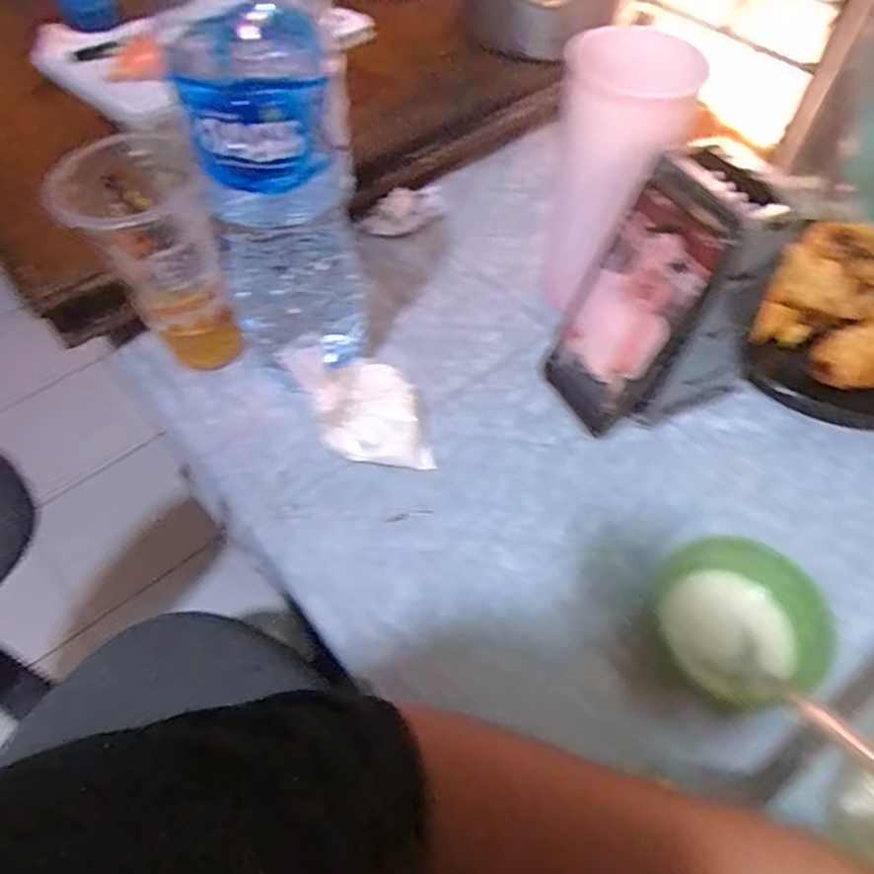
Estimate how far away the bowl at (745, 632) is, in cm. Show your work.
Opposite edges: (656, 624), (835, 624)
Real span: about 10.3 cm
Span in the image = 835 - 656 = 179 px
Focal length: about 630 px
Distance = focal length * real span / span in the image = 630 * 10.3 / 179 = 36.3 cm
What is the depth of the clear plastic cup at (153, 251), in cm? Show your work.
Opposite edges: (64, 156), (239, 356)
Real span: about 19.3 cm
Span in the image = sqrt((239 - 64)^2 + (356 - 156)^2) = 266 px
Distance = focal length * real span / span in the image = 630 * 19.3 / 266 = 45.7 cm
